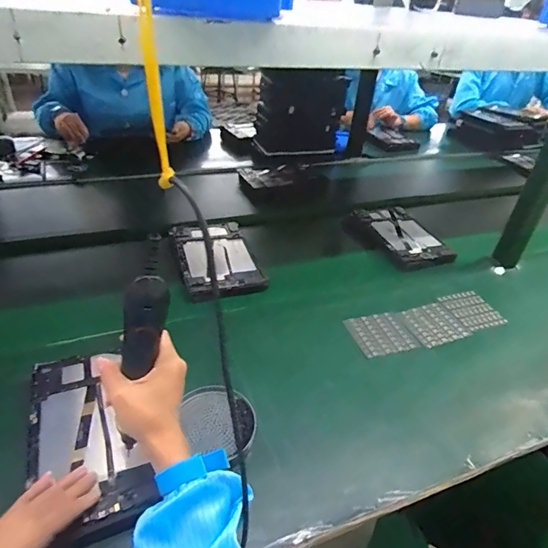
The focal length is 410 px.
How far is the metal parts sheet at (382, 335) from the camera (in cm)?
74.0
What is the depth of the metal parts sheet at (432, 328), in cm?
77.2
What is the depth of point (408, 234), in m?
0.984
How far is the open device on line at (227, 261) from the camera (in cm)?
86.2
